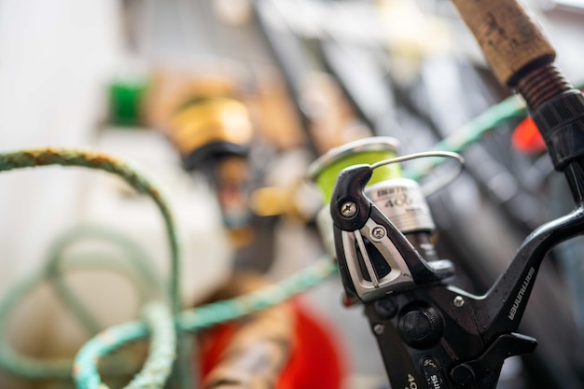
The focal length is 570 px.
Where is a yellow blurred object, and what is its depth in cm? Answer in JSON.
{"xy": [210, 124], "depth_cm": 41.5}
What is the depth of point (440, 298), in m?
0.24
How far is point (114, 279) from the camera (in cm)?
44.3
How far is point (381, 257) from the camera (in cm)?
24.4
